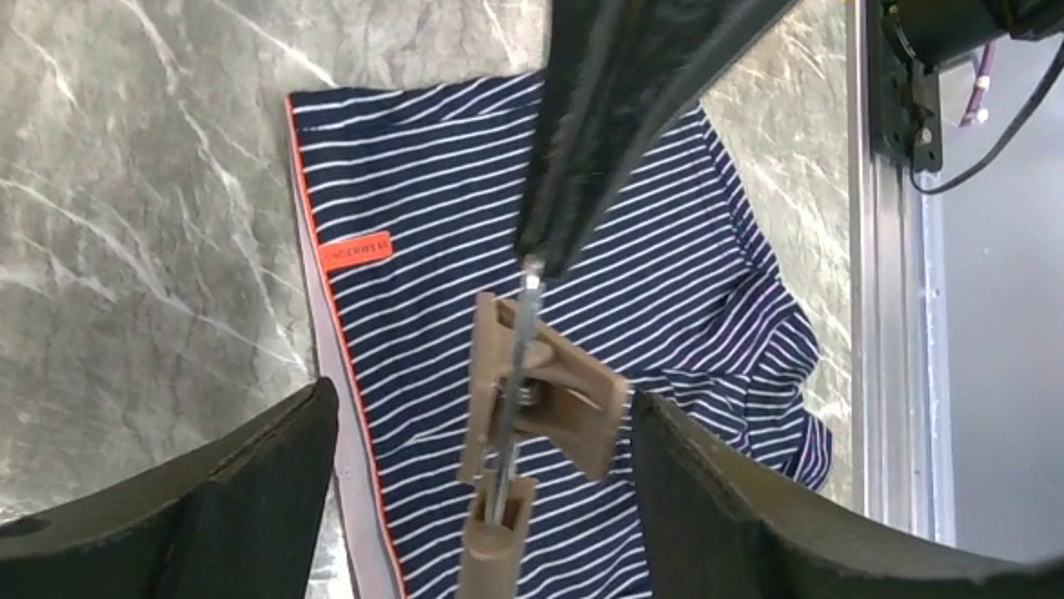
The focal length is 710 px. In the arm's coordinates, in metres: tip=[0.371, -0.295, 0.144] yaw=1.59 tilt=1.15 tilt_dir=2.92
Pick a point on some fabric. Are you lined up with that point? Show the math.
Fabric: at (672, 296)
Where the gripper would land if lowered vertically: (483, 404)
Offset right in the picture: about 0.167 m
Offset up in the picture: about 0.073 m
Picture right, in the arm's axes = (cos(yaw), sin(yaw)) = (cos(1.59), sin(1.59)) = (-0.019, 1.000)
Picture up, in the arm's axes = (-sin(yaw), cos(yaw)) = (-1.000, -0.019)
Move = offset right * picture right + offset up * picture up = 0.167 * (-0.019, 1.000) + 0.073 * (-1.000, -0.019) = (-0.076, 0.166) m
New position = tip + move = (0.371, -0.295) + (-0.076, 0.166) = (0.295, -0.129) m
Distance to move = sqrt((-0.076)^2 + 0.166^2) = 0.183 m
Lined up (within 0.02 m)? 0.183 >= 0.02, so no
